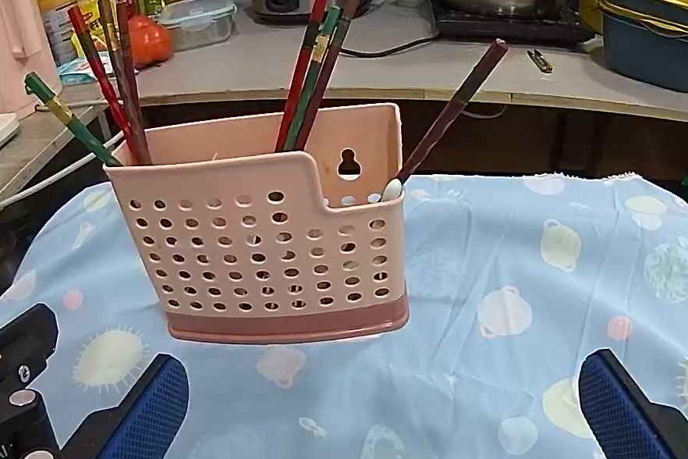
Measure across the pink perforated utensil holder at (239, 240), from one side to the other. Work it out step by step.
Real size ≈ 15.9 cm
Edge pixels: (249, 116), (272, 342)
Size in pixels = sqrt((272 - 249)^2 + (342 - 116)^2) = 227 px
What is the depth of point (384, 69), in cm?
67.2
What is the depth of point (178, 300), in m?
0.320
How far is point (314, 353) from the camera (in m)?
0.325
